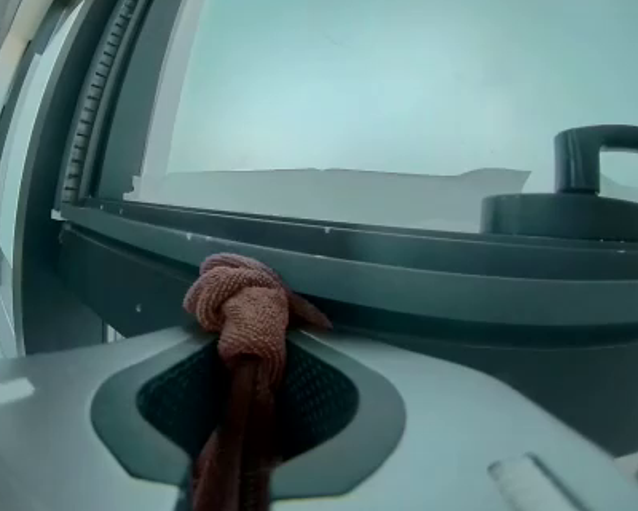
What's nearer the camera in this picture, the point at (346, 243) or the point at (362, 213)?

The point at (346, 243)

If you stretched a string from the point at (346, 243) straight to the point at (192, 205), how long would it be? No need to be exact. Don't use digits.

Seventeen centimetres

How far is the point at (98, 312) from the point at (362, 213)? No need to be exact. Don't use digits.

Twenty-three centimetres

